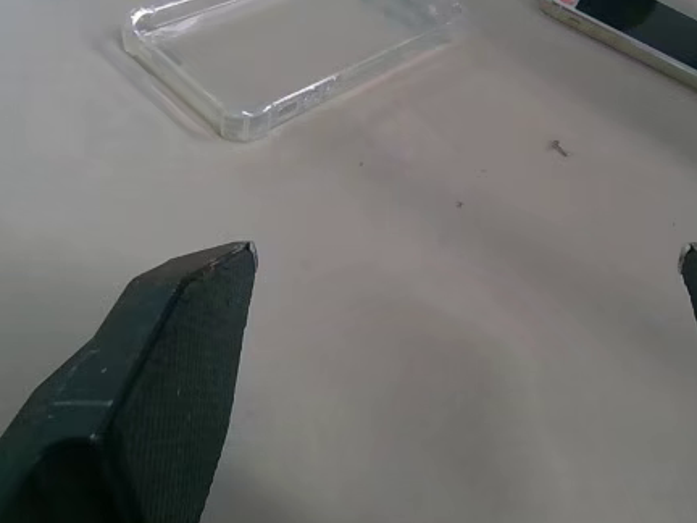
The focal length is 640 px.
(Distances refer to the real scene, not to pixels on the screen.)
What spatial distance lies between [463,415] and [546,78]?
148mm

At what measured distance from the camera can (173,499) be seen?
0.07m

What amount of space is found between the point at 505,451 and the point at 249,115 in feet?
0.36

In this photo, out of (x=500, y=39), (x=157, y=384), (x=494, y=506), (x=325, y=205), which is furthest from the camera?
(x=500, y=39)

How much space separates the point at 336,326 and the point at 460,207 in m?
0.06

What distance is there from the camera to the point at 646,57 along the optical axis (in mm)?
250

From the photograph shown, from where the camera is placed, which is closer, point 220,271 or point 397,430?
point 220,271

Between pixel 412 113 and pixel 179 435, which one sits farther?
pixel 412 113

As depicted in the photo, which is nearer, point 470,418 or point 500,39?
point 470,418

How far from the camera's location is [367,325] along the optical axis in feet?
0.47

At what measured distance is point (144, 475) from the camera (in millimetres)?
67

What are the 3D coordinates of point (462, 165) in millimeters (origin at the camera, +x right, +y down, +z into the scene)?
(35, -29, 190)

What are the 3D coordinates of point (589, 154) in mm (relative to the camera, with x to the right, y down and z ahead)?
(81, -36, 207)

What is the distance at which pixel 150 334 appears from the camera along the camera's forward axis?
0.07m

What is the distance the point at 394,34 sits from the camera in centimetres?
22.2

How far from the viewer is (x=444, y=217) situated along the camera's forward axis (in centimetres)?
17.4

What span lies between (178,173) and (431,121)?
0.08 meters

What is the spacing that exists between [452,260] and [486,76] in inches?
3.59

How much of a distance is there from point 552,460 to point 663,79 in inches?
7.36

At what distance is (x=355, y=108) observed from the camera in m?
0.19

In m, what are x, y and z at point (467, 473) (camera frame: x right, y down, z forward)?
(0.024, 0.042, 0.127)

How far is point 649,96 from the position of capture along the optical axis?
0.24m

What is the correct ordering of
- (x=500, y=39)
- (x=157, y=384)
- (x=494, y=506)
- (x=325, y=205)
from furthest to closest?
1. (x=500, y=39)
2. (x=325, y=205)
3. (x=494, y=506)
4. (x=157, y=384)
